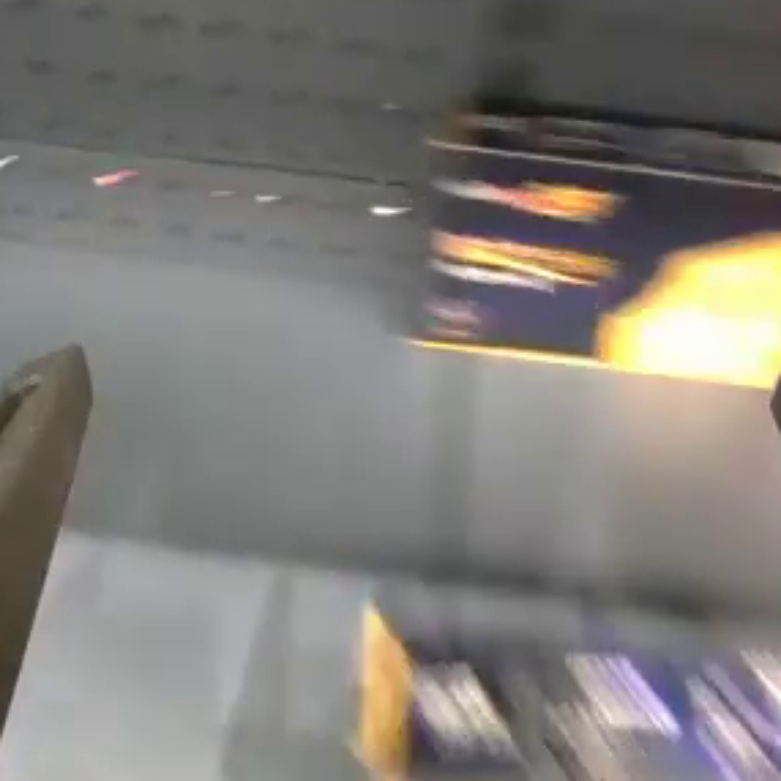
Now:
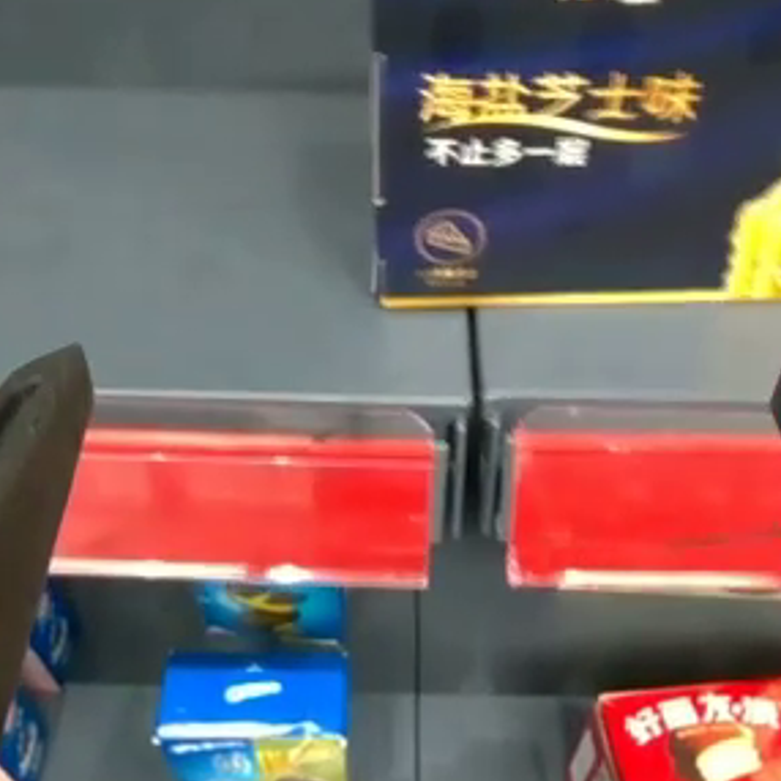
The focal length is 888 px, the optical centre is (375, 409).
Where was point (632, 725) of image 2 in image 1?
out of view
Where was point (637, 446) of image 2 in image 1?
out of view
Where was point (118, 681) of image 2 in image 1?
out of view
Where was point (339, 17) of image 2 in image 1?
[337, 479]
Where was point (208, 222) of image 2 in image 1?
[198, 770]
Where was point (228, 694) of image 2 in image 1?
out of view
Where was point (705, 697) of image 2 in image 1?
out of view
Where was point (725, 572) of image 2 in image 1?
out of view
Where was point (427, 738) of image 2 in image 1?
out of view
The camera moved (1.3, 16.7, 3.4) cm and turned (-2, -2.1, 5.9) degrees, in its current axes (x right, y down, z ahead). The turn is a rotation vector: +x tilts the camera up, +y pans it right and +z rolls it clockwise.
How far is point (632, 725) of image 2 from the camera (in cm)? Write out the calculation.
Match in image 1: out of view, so can't triangulate
Estimated depth ~ 44.3 cm
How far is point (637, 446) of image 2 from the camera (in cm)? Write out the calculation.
Match in image 1: out of view, so can't triangulate
Estimated depth ~ 20.3 cm
